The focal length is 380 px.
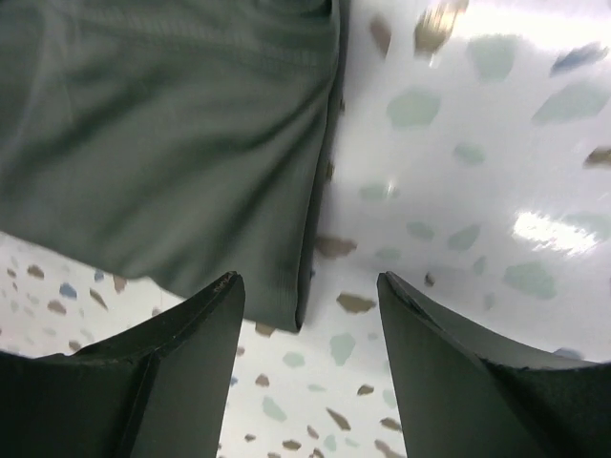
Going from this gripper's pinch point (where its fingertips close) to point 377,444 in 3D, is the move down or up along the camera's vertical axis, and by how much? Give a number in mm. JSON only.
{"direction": "down", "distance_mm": 102}

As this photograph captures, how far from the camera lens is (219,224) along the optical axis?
179 mm

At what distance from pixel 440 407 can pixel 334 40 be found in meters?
0.12

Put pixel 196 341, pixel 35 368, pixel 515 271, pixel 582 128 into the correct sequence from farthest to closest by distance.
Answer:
pixel 515 271
pixel 582 128
pixel 196 341
pixel 35 368

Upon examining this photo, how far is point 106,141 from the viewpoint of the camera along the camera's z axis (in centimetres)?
18.8

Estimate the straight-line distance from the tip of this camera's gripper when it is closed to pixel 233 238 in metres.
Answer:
0.05

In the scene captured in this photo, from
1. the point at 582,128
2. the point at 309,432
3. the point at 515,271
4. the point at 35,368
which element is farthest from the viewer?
the point at 309,432

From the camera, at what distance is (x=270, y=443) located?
248mm

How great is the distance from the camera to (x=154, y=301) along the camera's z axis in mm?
239

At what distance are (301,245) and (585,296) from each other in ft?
0.38

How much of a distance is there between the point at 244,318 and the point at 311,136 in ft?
0.35

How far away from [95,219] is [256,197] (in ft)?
0.34

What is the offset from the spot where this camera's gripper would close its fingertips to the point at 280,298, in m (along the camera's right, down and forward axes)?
(-0.015, 0.014, 0.038)

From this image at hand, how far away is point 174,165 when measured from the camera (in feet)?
0.58

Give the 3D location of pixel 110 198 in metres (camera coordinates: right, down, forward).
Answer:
(-0.108, -0.019, 0.199)

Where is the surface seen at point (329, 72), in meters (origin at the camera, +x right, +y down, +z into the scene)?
(0.006, -0.061, 0.140)

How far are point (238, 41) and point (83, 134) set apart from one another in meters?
0.10

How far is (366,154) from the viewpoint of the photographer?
0.507 feet

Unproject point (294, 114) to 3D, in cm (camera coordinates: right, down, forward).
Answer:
(-0.7, -4.8, 14.7)

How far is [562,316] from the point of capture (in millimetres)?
149

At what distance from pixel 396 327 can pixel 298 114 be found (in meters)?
0.09

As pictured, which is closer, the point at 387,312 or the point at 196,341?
the point at 196,341

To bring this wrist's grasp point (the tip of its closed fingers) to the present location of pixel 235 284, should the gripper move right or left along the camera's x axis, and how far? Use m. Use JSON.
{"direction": "left", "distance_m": 0.026}

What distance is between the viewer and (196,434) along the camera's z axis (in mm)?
90

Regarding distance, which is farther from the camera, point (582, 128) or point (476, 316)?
point (476, 316)

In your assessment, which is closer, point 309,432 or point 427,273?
point 427,273

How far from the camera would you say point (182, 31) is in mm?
152
